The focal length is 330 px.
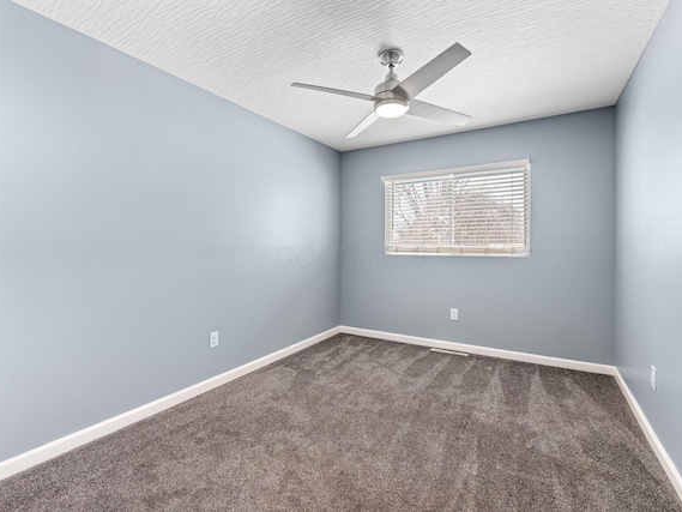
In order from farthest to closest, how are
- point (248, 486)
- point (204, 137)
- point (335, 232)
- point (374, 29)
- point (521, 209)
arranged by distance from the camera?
point (335, 232) → point (521, 209) → point (204, 137) → point (374, 29) → point (248, 486)

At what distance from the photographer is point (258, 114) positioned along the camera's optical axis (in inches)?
121

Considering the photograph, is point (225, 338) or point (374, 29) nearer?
point (374, 29)

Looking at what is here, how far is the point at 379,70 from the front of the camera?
2.29m

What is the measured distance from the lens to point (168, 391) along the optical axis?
7.77 ft

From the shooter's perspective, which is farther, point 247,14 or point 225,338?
point 225,338

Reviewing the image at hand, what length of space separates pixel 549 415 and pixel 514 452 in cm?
58

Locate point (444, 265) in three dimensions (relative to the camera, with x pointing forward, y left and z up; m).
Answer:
(3.59, -1.15, -0.11)

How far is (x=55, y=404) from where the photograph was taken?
1.83 metres

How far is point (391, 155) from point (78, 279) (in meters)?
3.18

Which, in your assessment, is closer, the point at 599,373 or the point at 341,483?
the point at 341,483

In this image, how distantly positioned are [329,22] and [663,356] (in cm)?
255

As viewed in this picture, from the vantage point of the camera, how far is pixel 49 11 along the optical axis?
5.69 ft

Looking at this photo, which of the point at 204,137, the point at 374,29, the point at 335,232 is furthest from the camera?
the point at 335,232

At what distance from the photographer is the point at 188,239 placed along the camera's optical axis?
97.7 inches

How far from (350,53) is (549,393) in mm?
2827

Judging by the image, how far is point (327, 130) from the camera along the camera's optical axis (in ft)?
11.3

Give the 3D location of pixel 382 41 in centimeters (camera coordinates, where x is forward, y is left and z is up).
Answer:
(196, -26, 129)

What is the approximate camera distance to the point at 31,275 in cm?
173

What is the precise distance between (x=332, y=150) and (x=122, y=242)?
2.69m

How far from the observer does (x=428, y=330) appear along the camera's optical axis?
3678 millimetres

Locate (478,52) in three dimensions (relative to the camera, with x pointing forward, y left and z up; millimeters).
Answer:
(2044, -874, 1287)

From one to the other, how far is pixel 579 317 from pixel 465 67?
2.39 metres
